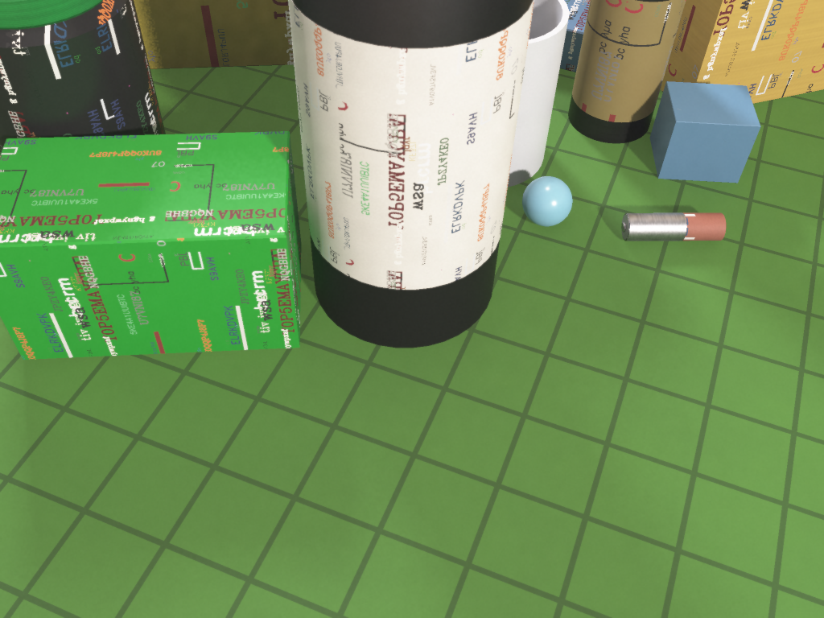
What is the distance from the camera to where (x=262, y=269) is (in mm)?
348

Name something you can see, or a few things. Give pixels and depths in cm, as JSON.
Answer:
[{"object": "ball", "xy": [547, 201], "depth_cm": 42.7}, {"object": "battery", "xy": [673, 227], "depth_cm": 43.0}]

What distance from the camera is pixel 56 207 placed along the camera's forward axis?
0.34 m

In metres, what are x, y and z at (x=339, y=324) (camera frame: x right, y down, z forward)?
(-0.034, 0.007, 0.396)

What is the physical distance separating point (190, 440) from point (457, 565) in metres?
0.12

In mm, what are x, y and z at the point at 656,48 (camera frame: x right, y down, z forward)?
(129, -137, 448)

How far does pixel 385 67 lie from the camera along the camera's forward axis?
27.9 centimetres

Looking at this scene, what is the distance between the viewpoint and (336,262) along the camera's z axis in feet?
1.19

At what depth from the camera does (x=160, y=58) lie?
52.4 centimetres

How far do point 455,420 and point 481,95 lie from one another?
14.1cm

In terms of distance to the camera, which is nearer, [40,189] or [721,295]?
[40,189]

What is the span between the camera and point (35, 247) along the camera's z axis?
329mm

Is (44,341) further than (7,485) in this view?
Yes

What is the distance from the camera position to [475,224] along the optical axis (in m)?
0.34

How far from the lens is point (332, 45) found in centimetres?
28.1

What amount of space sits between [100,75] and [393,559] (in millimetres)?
238

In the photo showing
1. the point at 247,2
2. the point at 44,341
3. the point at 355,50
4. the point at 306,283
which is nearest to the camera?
the point at 355,50

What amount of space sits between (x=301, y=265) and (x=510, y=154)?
0.429 ft
